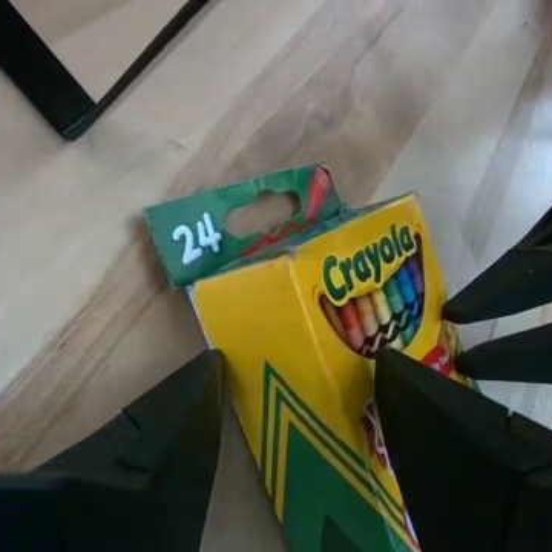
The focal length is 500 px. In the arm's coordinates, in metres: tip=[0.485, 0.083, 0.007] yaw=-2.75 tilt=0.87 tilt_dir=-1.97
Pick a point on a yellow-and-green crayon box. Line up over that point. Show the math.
Yellow-and-green crayon box: at (319, 292)
Spot straight below the gripper: (303, 367)
Gap right in the picture ~ -0.010 m (measured parallel to the ground, though from here the point appears right of the landing spot)
Gap up in the picture ~ 0.014 m
Picture right, in the arm's axes = (cos(yaw), sin(yaw)) = (cos(-2.75), sin(-2.75)) = (-0.924, -0.382)
Picture up, in the arm's axes = (-sin(yaw), cos(yaw)) = (0.382, -0.924)
Move = gap right * picture right + gap up * picture up = -0.010 * (-0.924, -0.382) + 0.014 * (0.382, -0.924) = (0.015, -0.009) m
New position = tip + move = (0.485, 0.083) + (0.015, -0.009) = (0.500, 0.074) m
Distance to move = sqrt(0.015**2 + (-0.009)**2) = 0.017 m
Lined up before moving (within 0.02 m)? 0.017 < 0.02, so yes
